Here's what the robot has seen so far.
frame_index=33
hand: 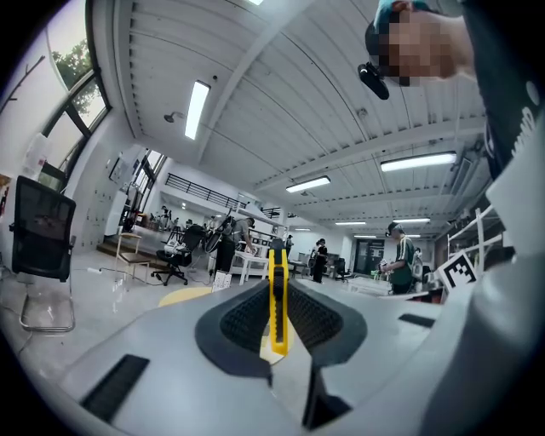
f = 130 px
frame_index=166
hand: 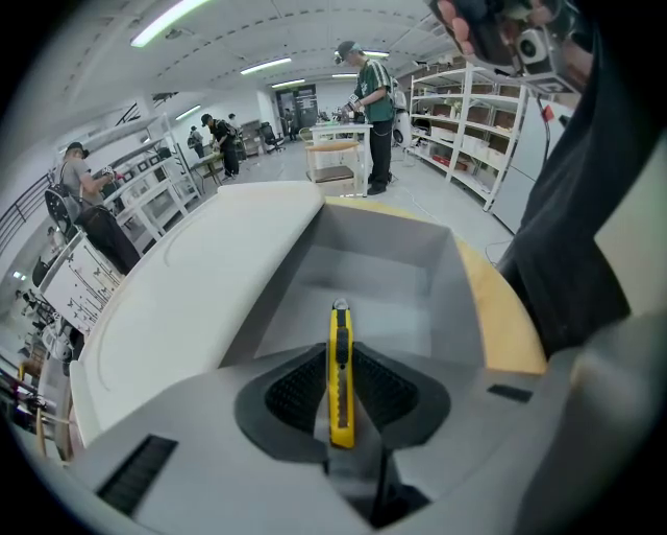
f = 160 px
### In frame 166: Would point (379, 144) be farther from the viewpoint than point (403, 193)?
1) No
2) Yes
1

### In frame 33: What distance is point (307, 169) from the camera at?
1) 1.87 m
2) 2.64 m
2

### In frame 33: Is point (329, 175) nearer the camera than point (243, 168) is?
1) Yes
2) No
1

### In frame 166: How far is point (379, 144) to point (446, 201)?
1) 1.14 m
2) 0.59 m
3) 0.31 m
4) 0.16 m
1

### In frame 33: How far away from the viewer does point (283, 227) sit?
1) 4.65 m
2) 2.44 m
1

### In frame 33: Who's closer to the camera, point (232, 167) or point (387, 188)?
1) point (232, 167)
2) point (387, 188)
2

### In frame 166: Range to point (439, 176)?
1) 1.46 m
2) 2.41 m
2

